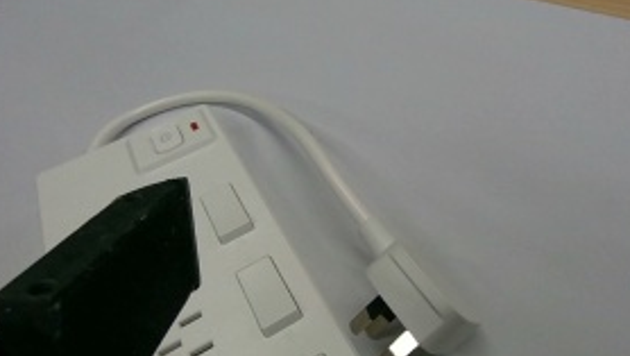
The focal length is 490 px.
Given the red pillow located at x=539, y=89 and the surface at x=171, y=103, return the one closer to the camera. Not in view.
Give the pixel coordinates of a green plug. Green plug not found.
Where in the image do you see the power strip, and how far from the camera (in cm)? x=236, y=289, 17.8 centimeters
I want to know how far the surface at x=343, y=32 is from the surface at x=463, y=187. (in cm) 15.5 centimeters.
